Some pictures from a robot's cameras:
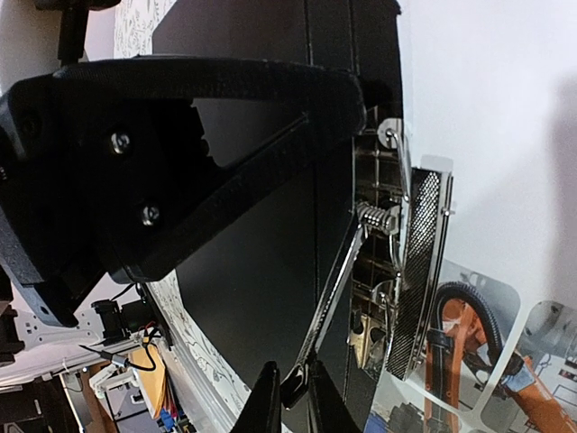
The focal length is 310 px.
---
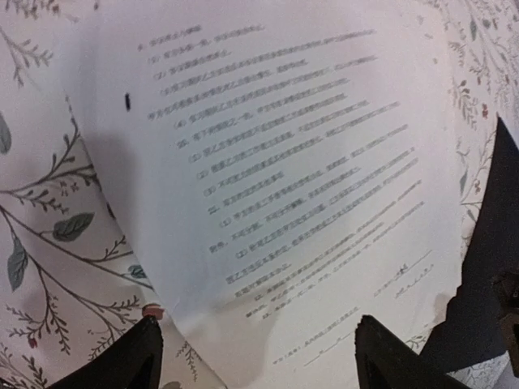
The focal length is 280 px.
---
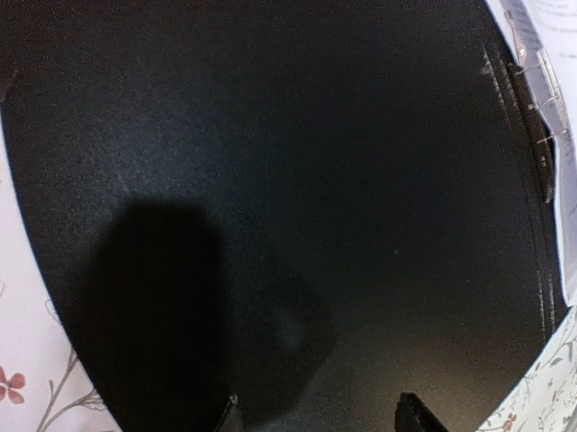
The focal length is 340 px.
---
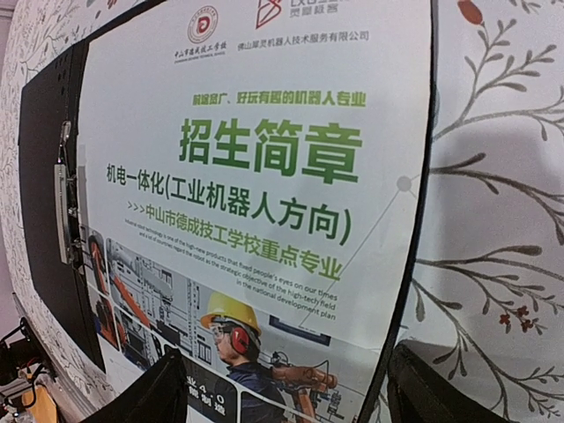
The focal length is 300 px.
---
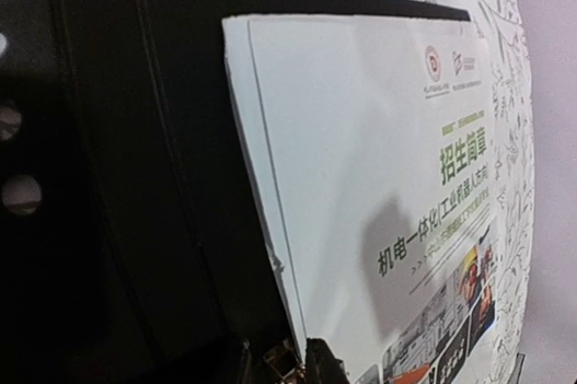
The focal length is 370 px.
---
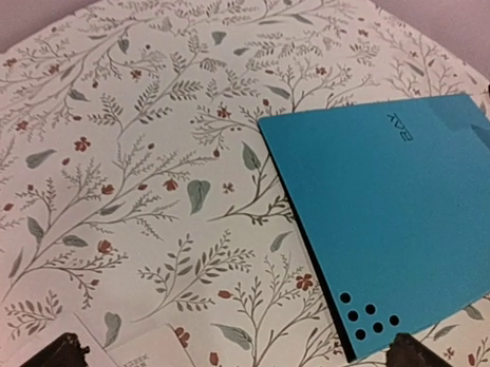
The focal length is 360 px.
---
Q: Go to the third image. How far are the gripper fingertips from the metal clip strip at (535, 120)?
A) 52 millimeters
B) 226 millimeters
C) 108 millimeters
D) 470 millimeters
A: B)
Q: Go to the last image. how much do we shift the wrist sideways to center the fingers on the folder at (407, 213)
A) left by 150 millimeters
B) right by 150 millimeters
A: B)
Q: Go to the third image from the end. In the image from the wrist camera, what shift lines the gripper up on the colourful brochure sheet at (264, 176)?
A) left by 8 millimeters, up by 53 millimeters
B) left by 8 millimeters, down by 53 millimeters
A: A)
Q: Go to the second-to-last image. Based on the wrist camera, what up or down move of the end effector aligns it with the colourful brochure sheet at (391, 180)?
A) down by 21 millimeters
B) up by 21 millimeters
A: B)
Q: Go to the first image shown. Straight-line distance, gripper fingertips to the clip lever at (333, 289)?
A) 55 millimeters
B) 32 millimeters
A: B)
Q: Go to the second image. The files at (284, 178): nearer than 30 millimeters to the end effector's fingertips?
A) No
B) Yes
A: A)
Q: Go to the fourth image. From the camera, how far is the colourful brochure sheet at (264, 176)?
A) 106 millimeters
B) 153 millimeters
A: A)
